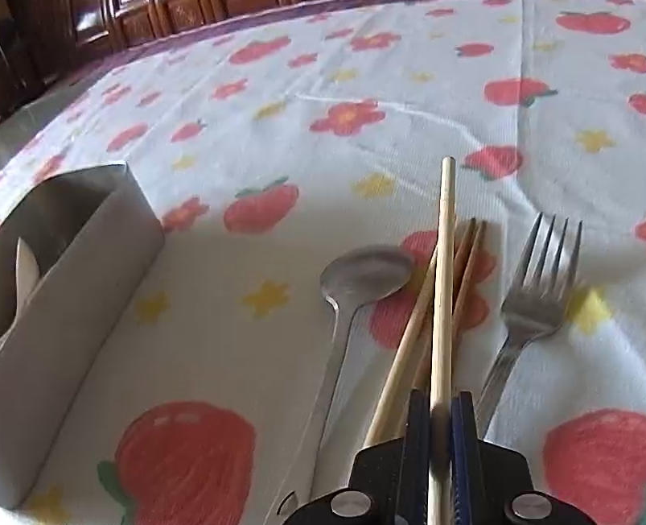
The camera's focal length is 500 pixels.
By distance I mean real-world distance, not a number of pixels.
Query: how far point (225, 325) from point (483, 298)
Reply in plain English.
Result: Looks like 122 mm.
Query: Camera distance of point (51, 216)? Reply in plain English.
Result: Estimated at 337 mm.
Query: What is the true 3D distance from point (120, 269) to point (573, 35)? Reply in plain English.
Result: ~424 mm
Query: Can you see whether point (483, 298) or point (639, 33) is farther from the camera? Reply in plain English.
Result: It would be point (639, 33).
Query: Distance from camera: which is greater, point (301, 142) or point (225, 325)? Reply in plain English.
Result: Looks like point (301, 142).
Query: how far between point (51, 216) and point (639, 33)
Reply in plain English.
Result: roughly 535 mm
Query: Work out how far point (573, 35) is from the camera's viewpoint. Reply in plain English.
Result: It's roughly 388 mm from the lens.
